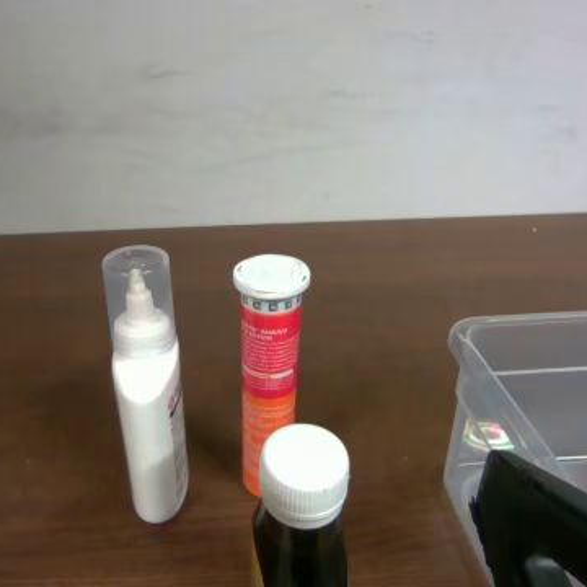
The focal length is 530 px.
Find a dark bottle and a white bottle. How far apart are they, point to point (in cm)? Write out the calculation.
Dark bottle: pixel (299, 543), depth ≈ 17.8 cm
White bottle: pixel (136, 266), depth ≈ 23.9 cm
Gap across the image ≈ 11.7 cm
Depth gap = 23.9 - 17.8 = 6.1 cm
Distance = sqrt(gap across the image^2 + depth gap^2) = sqrt(11.7^2 + 6.1^2) = 13.2 cm
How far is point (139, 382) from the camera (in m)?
0.238
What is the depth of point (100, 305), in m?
0.483
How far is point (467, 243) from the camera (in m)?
0.572
